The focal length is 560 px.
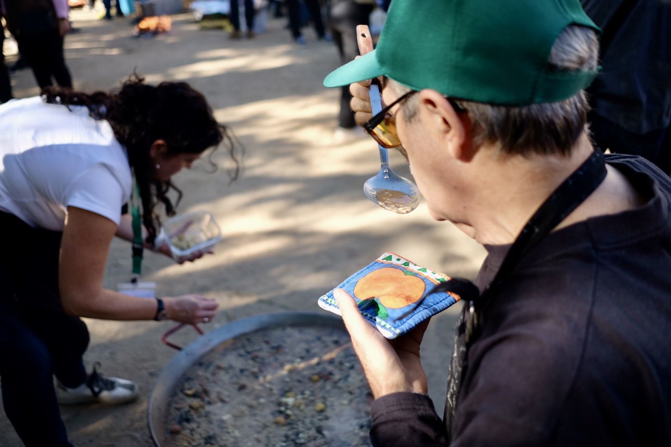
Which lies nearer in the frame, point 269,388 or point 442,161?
point 442,161

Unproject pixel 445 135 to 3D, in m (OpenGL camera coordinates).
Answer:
(0.19, 0.15, -0.98)

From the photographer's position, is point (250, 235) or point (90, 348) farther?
point (250, 235)

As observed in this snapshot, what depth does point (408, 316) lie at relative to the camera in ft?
4.12

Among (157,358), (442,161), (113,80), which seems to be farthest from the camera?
(113,80)

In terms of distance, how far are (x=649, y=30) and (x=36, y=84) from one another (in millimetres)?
7189

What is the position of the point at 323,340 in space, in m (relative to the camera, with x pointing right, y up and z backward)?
(-0.05, -0.51, -2.44)

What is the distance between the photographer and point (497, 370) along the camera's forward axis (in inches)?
33.9

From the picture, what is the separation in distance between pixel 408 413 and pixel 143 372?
7.00 ft

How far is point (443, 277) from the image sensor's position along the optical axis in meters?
1.44

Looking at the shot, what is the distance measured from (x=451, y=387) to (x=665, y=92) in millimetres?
2002

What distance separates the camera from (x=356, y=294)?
1391 mm

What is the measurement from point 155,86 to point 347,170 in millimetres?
2887

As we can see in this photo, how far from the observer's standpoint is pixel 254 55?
8836 millimetres

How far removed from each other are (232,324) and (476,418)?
1724 millimetres

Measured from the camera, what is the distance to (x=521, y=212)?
965 millimetres

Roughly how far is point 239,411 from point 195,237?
0.88 m

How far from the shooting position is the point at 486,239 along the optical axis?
105 centimetres

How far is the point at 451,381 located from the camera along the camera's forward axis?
1.18 meters

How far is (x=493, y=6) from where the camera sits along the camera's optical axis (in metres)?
0.90

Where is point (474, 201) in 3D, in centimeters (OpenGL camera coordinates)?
(25, 4, -102)

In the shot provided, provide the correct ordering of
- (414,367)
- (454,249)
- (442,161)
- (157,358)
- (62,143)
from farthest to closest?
(454,249)
(157,358)
(62,143)
(414,367)
(442,161)

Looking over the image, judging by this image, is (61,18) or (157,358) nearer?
(157,358)
